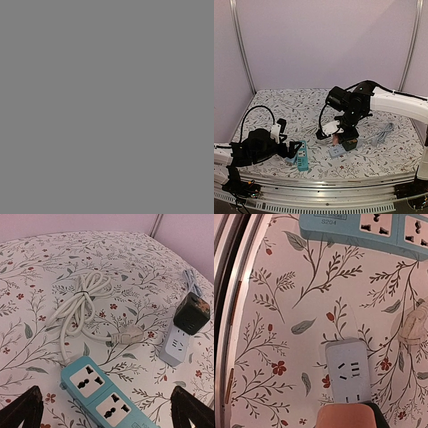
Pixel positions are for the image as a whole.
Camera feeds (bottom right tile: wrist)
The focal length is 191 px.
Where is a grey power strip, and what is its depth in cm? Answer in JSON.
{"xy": [348, 371], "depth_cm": 20.3}
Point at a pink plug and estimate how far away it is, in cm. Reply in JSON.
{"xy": [414, 326], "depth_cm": 19.8}
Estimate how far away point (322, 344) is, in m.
0.22
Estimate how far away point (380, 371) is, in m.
0.24
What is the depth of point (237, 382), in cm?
21.5
